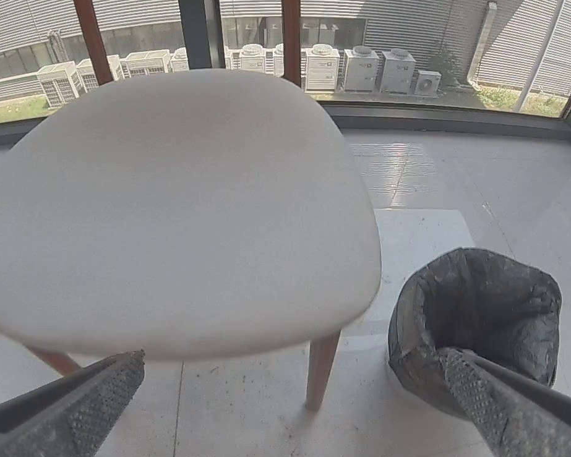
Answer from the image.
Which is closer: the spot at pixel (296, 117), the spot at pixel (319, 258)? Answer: the spot at pixel (319, 258)
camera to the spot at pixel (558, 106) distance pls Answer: 105.1 centimetres
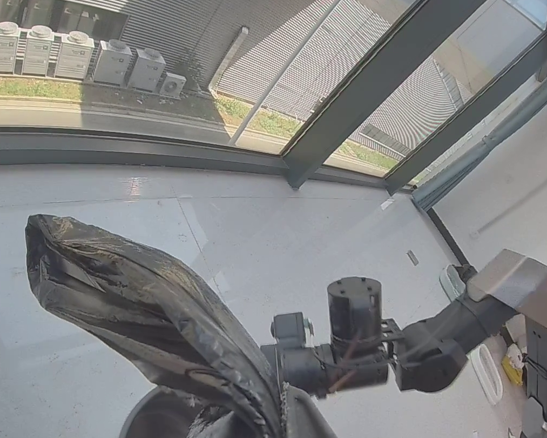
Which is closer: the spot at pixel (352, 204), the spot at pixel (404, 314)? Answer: the spot at pixel (404, 314)
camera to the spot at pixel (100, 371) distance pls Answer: 45.7 centimetres
